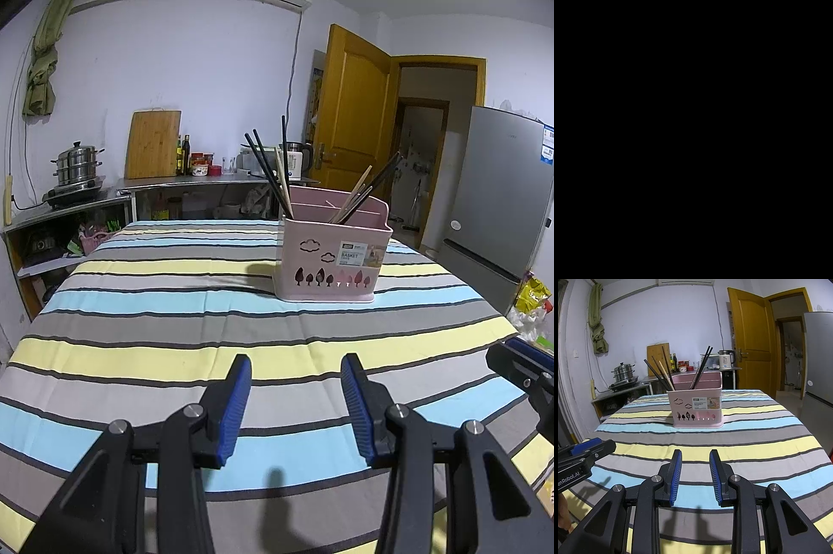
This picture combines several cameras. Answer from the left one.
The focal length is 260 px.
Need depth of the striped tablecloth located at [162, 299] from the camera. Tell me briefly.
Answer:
It's about 31.9 centimetres away.
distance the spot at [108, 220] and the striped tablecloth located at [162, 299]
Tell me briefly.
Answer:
The distance is about 108.0 centimetres.
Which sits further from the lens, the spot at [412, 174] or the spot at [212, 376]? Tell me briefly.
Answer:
That's the spot at [412, 174].
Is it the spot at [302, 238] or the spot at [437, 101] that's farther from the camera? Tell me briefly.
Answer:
The spot at [437, 101], I'd say.
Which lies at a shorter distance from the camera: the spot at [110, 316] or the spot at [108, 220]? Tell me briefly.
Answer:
Should be the spot at [110, 316].
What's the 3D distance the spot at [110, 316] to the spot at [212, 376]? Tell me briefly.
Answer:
The distance is about 16.4 centimetres.
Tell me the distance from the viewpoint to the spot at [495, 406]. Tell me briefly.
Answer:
18.5 centimetres, roughly.
